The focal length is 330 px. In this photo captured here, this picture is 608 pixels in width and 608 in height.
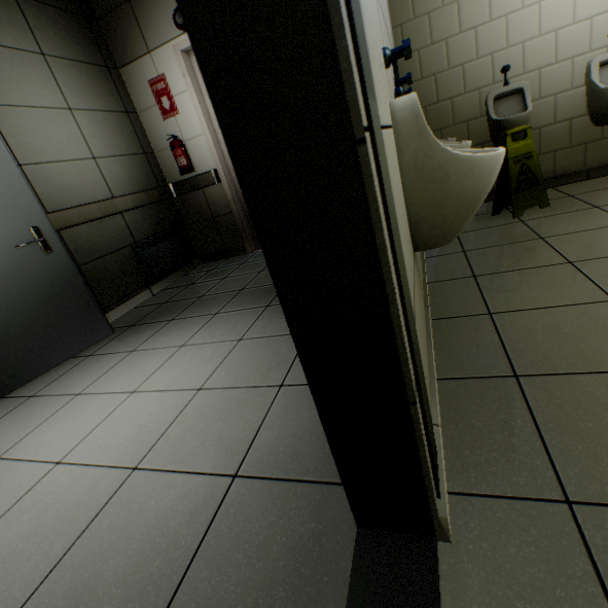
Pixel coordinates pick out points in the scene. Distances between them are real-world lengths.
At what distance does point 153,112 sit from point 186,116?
0.48 meters

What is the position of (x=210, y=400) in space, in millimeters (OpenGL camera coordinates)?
(-478, -494, -1681)

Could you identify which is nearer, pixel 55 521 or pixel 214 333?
pixel 55 521

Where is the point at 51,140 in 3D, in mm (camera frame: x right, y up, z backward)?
(-2470, 1603, -3238)

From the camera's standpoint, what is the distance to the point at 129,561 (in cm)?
102

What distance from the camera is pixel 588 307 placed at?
1.50m

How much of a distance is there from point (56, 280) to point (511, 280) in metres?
3.32

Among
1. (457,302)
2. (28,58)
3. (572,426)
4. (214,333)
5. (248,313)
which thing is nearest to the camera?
(572,426)

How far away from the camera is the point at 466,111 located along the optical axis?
3339 millimetres

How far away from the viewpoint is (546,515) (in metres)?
0.81

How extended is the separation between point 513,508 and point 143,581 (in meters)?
1.05

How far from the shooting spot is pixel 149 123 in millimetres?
4323

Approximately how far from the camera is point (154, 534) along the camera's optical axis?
42.5 inches

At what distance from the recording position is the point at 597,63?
286 centimetres

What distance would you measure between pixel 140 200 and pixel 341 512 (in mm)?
4228

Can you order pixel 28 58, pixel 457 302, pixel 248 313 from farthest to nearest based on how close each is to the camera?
pixel 28 58 > pixel 248 313 > pixel 457 302

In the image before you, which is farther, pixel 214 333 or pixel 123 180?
pixel 123 180

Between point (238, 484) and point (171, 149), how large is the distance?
425 centimetres

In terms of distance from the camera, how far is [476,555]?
783 millimetres

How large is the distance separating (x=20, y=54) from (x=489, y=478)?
4749 mm

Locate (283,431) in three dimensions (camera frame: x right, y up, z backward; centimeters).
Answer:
(-8, -52, -134)

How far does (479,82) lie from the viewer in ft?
10.5
